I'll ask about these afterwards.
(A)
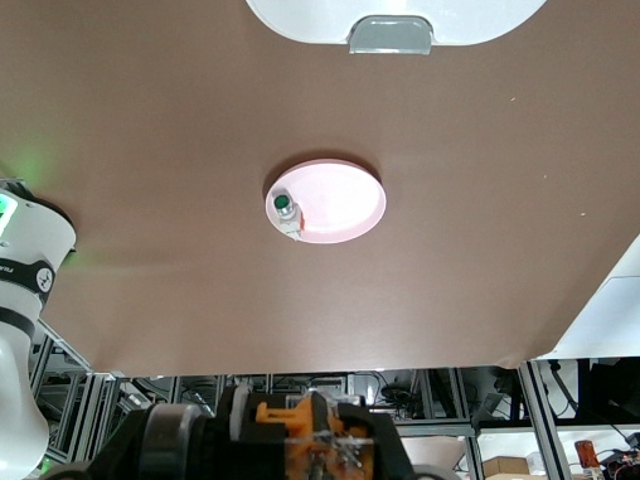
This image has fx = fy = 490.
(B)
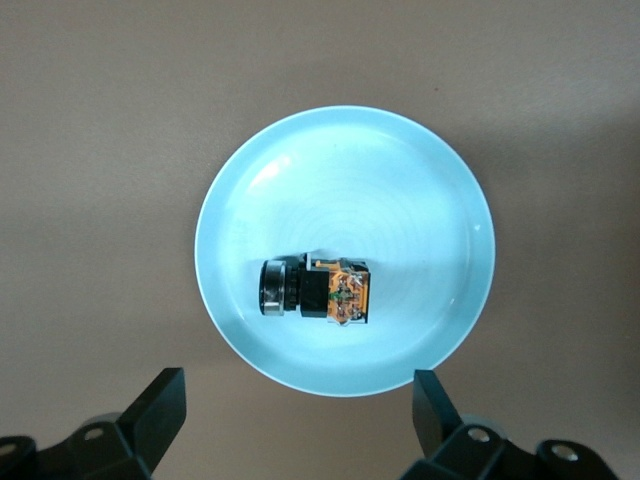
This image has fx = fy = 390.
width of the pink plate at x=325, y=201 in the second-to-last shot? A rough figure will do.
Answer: roughly 183 millimeters
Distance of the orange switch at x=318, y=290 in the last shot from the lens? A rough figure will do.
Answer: roughly 232 millimeters
